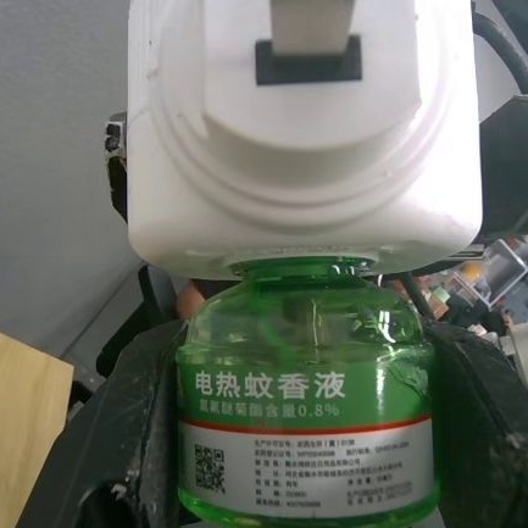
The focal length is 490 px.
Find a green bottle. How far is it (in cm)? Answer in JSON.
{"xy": [306, 415], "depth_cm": 6.7}
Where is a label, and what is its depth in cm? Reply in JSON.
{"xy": [304, 444], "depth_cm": 6.7}
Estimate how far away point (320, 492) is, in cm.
6.6
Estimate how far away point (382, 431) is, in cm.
6.9
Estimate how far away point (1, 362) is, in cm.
47.4
